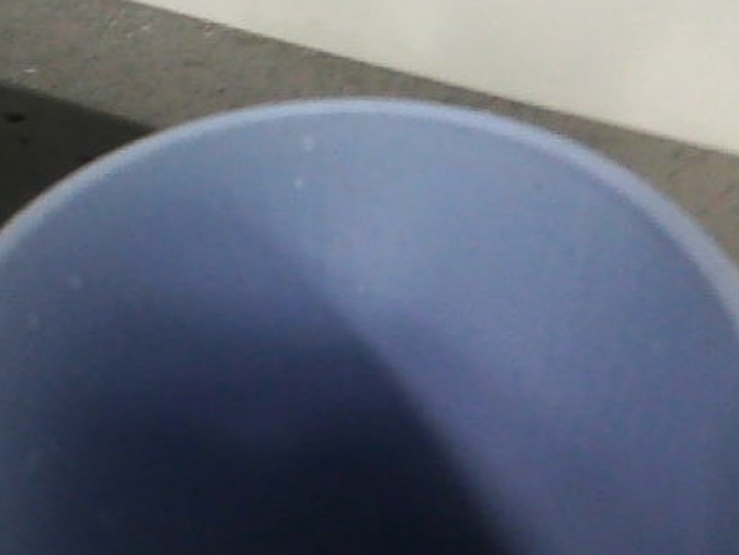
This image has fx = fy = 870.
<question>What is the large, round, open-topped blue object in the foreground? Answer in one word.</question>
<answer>Container</answer>
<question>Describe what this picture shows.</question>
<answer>A blurry close-up looks into a round, open blue container with a dark shadow inside, with a grey surface and a pale area behind it.</answer>
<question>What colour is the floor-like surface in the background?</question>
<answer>The surface in the background is grey.</answer>
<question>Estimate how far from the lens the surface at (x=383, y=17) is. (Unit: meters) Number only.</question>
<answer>0.419</answer>
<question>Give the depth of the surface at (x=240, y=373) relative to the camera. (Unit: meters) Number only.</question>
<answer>0.126</answer>
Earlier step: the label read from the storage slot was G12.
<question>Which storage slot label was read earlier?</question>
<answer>Slot G12</answer>
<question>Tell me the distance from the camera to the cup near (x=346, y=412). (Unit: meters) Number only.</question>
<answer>0.137</answer>
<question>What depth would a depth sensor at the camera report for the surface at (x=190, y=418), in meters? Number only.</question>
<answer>0.122</answer>
